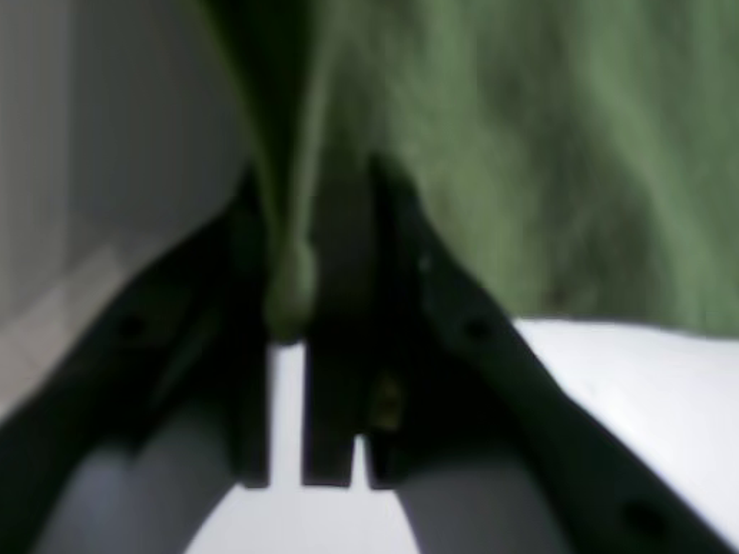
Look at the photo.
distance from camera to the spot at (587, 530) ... 63 mm
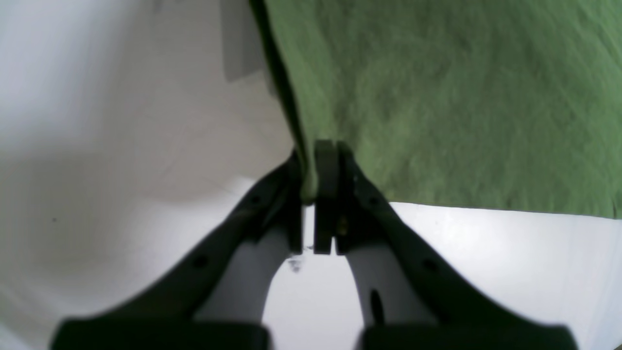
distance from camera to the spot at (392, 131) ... 147 mm
